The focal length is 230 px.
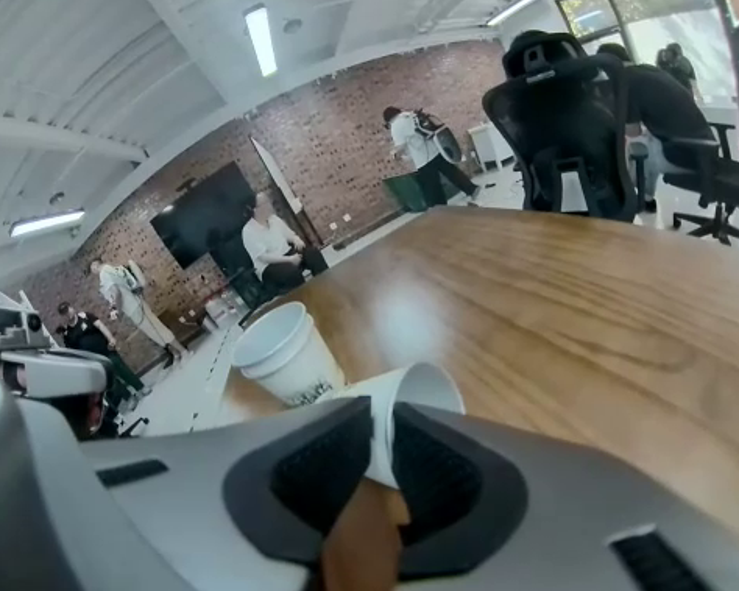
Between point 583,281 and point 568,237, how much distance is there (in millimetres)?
94

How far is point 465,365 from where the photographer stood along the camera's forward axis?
19.2cm

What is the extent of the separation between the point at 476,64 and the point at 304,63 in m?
3.095

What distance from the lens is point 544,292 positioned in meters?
0.202

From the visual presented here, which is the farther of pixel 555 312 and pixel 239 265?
pixel 239 265

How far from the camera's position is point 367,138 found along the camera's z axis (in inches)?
120.57

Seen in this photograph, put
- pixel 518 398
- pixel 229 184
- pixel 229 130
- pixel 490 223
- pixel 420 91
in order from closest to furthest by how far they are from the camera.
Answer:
1. pixel 518 398
2. pixel 490 223
3. pixel 229 184
4. pixel 229 130
5. pixel 420 91

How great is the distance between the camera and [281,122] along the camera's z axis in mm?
2701

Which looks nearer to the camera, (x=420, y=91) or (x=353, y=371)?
(x=353, y=371)

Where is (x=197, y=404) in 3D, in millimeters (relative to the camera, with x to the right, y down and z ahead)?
(-1568, 1019, 1810)

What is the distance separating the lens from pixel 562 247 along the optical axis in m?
0.234

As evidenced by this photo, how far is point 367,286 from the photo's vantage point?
0.406 m

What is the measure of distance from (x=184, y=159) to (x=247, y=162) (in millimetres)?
950

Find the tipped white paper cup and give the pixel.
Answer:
[432,387]

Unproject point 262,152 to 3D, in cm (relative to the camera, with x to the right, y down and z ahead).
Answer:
(-110.3, -143.6, 203.1)

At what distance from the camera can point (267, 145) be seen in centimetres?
278.2

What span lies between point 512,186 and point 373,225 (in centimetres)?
205.8

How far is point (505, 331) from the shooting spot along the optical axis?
196 mm
